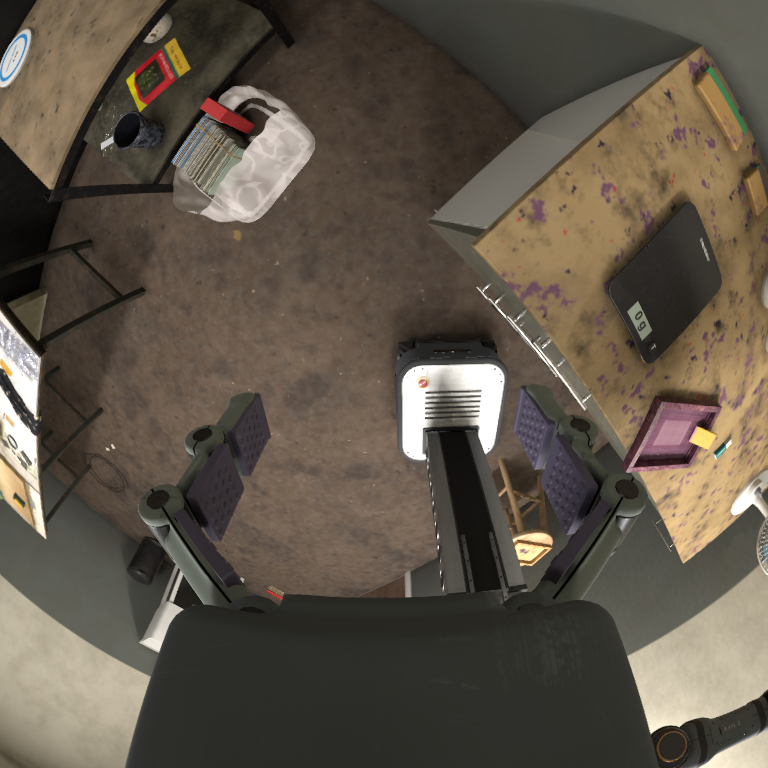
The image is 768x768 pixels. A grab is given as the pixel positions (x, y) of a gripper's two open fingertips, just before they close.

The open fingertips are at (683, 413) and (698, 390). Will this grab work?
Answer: Yes

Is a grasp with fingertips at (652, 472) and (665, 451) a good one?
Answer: Yes

